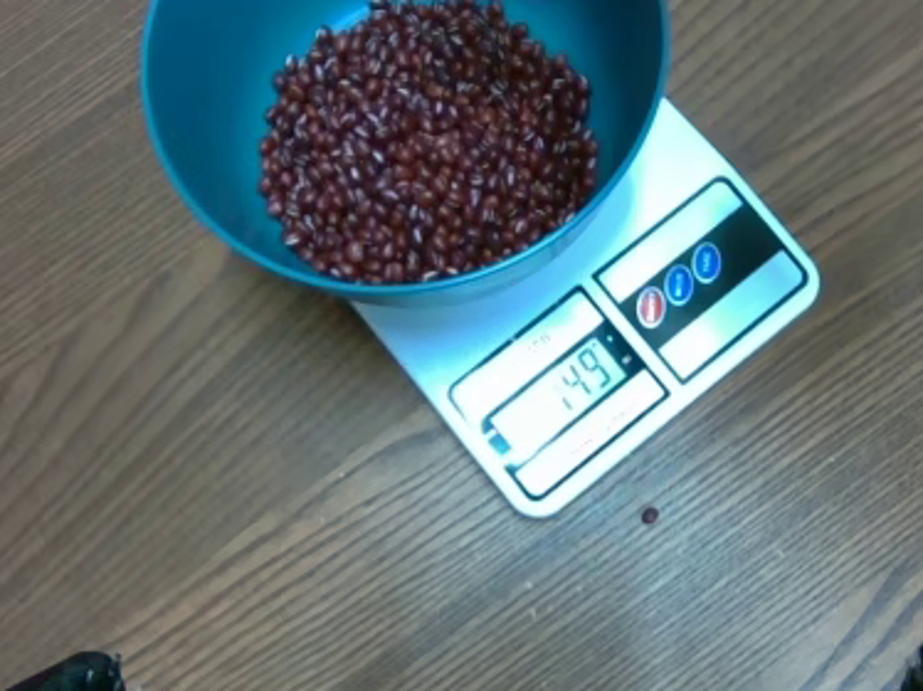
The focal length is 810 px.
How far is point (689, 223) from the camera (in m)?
0.316
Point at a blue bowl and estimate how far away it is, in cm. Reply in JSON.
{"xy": [235, 18], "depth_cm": 28.9}
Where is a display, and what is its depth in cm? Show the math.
Pixel: (586, 376)
Edge pixels: (507, 438), (611, 355)
Size in the image = √((611 - 507)² + (438 - 355)²) = 133 px
Real size ≈ 5.1 cm
Depth = focal length × real size / size in the image = 810 × 5.1 / 133 = 31.1 cm
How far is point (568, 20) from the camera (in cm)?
30.7
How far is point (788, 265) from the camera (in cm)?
31.5
